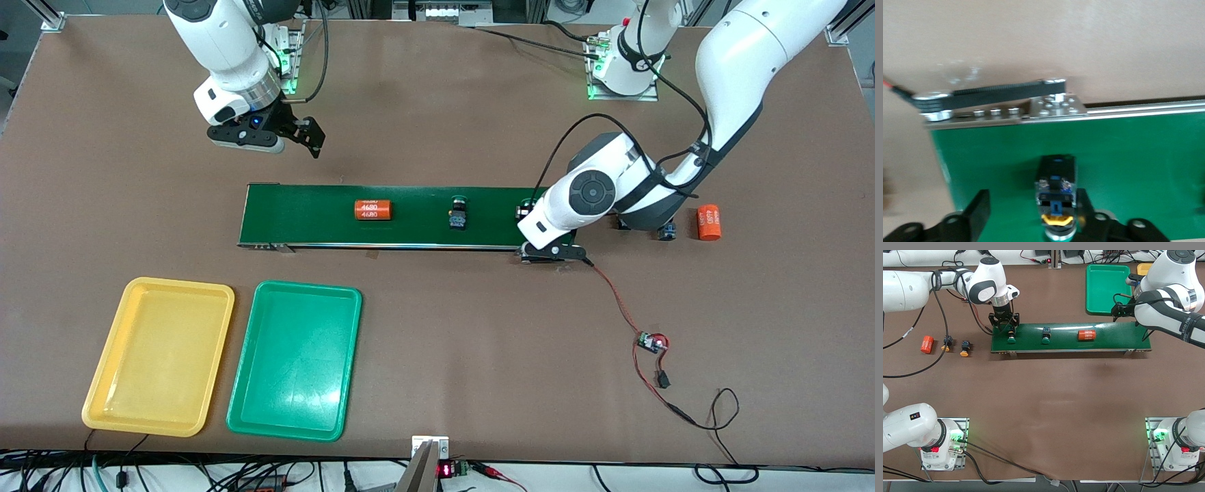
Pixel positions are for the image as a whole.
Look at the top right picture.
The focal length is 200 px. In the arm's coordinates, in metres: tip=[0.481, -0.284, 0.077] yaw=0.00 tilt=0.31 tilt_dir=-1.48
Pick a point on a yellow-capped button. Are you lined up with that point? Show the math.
Yellow-capped button: pixel (1055, 187)
Where the gripper would land: (1033, 183)
Offset right in the picture ~ 0.019 m
Offset up in the picture ~ 0.015 m (as if seen from straight overhead; perspective puts the point's pixel below the landing spot)
Picture right, in the arm's axes = (cos(yaw), sin(yaw)) = (cos(0.00), sin(0.00)) = (1.000, 0.000)
Picture up, in the arm's axes = (-sin(yaw), cos(yaw)) = (0.000, 1.000)
Move = offset right * picture right + offset up * picture up = 0.019 * (1.000, 0.000) + 0.015 * (0.000, 1.000) = (0.019, 0.015) m
New position = tip + move = (0.481, -0.284) + (0.019, 0.015) = (0.500, -0.269) m
Length of the move = sqrt(0.019**2 + 0.015**2) = 0.024 m
Lined up (within 0.02 m)? 0.024 >= 0.02, so no
